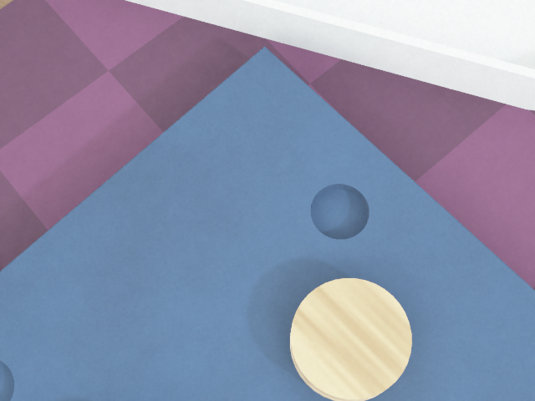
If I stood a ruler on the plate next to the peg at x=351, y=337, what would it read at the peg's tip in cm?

around 1.3 cm

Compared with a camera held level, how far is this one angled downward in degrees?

around 71 degrees

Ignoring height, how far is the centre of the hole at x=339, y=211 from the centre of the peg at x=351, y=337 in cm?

around 4.8 cm

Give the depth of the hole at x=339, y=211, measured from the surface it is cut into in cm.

around 0.6 cm

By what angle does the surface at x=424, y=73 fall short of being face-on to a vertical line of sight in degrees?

around 90 degrees

